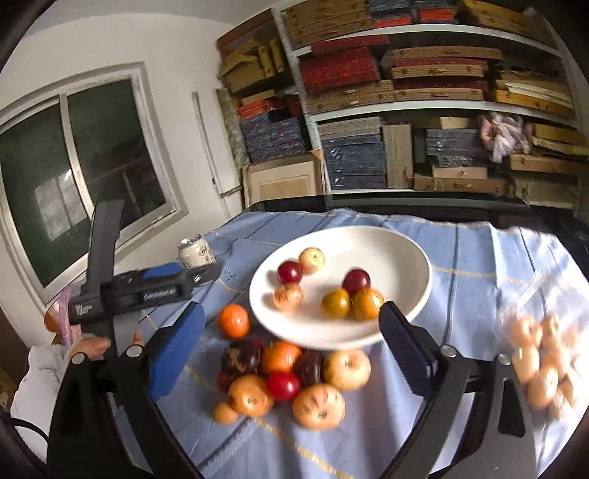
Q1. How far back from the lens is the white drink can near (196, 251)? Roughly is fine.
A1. 0.39 m

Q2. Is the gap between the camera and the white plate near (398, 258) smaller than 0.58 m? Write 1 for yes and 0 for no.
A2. 1

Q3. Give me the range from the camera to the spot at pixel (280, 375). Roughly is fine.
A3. 0.17 m

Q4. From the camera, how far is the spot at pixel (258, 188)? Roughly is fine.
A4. 1.62 m

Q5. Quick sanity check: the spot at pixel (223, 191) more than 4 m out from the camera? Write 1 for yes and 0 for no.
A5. 0

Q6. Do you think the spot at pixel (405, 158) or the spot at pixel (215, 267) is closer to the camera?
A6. the spot at pixel (215, 267)

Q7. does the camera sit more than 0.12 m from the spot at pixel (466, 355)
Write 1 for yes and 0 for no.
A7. 1

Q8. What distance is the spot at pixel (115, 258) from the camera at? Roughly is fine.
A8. 1.00 m

